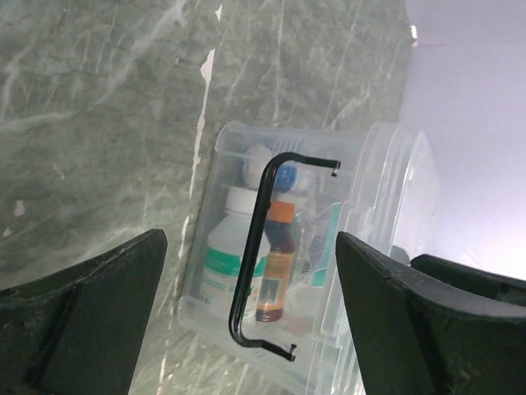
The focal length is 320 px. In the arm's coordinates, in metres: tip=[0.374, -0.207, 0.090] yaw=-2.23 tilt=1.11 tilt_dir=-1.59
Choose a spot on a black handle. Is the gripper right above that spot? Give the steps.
Black handle: pixel (261, 206)
Where the gripper would land: (147, 209)
Offset right in the image ≈ 0.020 m
Offset up in the image ≈ 0.009 m
Image right, in the arm's axes = (cos(yaw), sin(yaw)) = (cos(-2.23), sin(-2.23)) = (-0.612, -0.790)
Image up, in the arm's axes = (-sin(yaw), cos(yaw)) = (0.790, -0.612)
Move = offset right × image right + offset up × image up = 0.020 × (-0.612, -0.790) + 0.009 × (0.790, -0.612) = (-0.005, -0.021) m
Target = tip + move = (0.374, -0.207) + (-0.005, -0.021) = (0.369, -0.228) m
Length of the move = √((-0.005)² + (-0.021)²) = 0.022 m
Lined up (within 0.02 m)? 0.022 ≥ 0.02, so no
